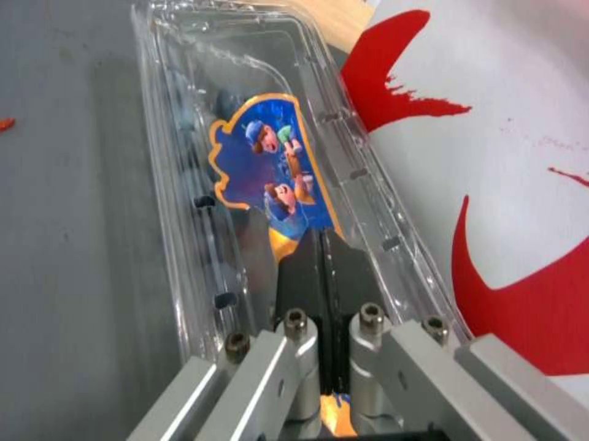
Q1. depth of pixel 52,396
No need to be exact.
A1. 9 centimetres.

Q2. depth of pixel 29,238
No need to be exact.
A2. 11 centimetres.

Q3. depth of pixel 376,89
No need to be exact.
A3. 29 centimetres.

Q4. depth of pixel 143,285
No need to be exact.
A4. 12 centimetres.

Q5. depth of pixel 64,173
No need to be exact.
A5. 12 centimetres.

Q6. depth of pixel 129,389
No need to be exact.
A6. 10 centimetres.

